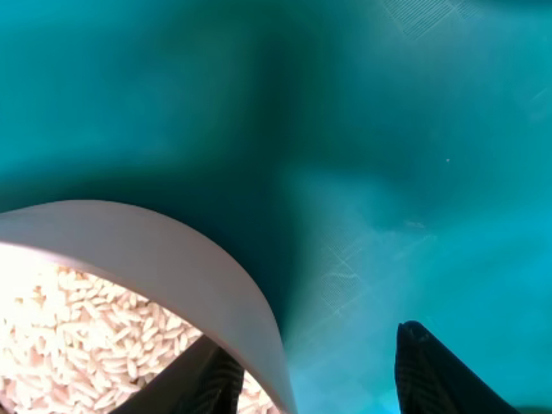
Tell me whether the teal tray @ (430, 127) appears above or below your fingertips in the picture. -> above
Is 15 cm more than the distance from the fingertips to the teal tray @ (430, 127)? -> yes
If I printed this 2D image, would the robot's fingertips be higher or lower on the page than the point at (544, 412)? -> higher
